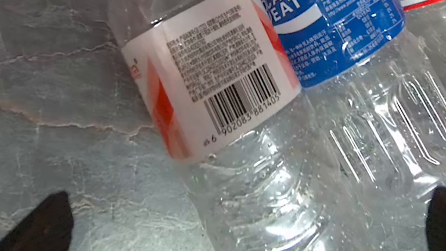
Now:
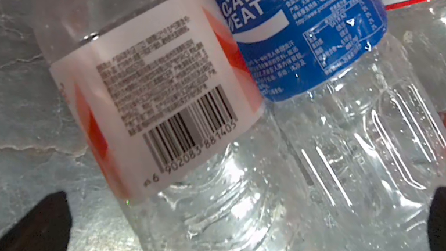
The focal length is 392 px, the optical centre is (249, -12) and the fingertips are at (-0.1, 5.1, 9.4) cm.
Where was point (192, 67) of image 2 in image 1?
[243, 47]
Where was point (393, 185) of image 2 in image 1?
[413, 161]
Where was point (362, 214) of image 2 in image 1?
[384, 191]
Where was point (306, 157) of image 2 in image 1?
[334, 138]
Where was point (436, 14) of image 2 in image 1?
out of view
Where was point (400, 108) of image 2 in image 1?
[418, 93]
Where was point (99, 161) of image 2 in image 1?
[162, 127]
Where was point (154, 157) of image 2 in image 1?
[213, 120]
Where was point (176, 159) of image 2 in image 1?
[231, 123]
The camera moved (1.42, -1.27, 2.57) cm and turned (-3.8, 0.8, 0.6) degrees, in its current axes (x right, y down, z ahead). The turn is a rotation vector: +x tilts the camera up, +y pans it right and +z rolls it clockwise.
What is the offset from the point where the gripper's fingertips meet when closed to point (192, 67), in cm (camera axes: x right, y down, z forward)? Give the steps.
Same point in image 1: (243, 47)
Lens distortion: small
With the camera's turn undone = (243, 47) rotated by (3.8, -0.8, -0.6) degrees = (238, 21)
Shift in x = 238 − 192 = 46 px
Pixels from centre = 238 − 249 = -11 px
Depth = (focal length × move right − pixels from centre × move ahead) ÷ shift = (392 × 1.42 − (-11) × 2.57) ÷ 46 = (556.64 − (-28.27)) ÷ 46 = 584.91 ÷ 46 = 12.7 cm
Right of the camera ≈ -1.8 cm
Down from the camera ≈ 2.4 cm
From the fingertips = (right, down, depth) − fingertips = (-1.8, 2.4, 12.7) − (-0.1, 5.1, 9.4) = (-1.7, -2.7, 3.3) cm
Would the fingertips close on that exact spot? no
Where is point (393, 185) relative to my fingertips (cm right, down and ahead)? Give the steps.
Same point in image 1: (413, 161)
Lens distortion: small
With the camera's turn undone = (413, 161) rotated by (3.8, -0.8, -0.6) degrees = (404, 128)
Shift in y = 128 − 185 = -57 px
Pixels from centre = 128 − (-12) = 140 px
Depth = (focal length × move down − pixels from centre × move ahead) ÷ shift = (392 × (-1.27) − 140 × 2.57) ÷ (-57) = (-497.84 − 359.8) ÷ (-57) = -857.64 ÷ (-57) = 15.0 cm
Right of the camera ≈ 5.6 cm
Down from the camera ≈ 7.1 cm
From the fingertips = (right, down, depth) − fingertips = (5.6, 7.1, 15.0) − (-0.1, 5.1, 9.4) = (5.7, 2.0, 5.6) cm
Would the fingertips close on that exact spot? no
